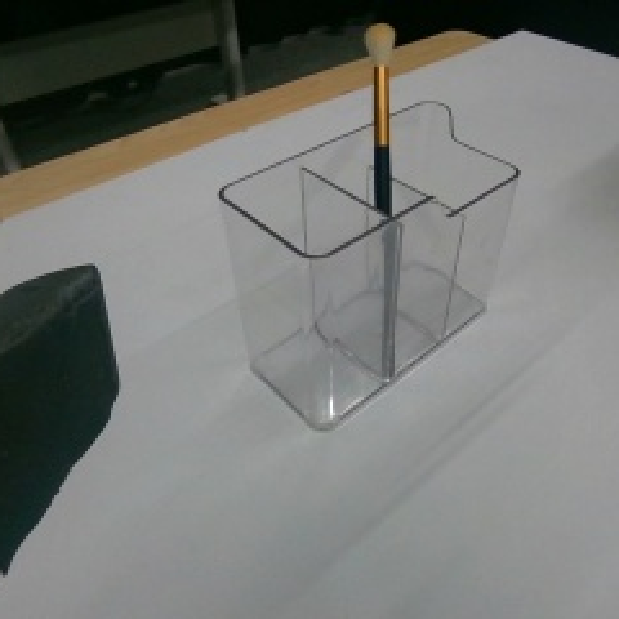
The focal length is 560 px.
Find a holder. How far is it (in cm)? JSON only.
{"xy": [364, 282], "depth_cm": 21.3}
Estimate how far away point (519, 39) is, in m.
0.648
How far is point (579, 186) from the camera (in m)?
0.416
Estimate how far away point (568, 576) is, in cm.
21.0
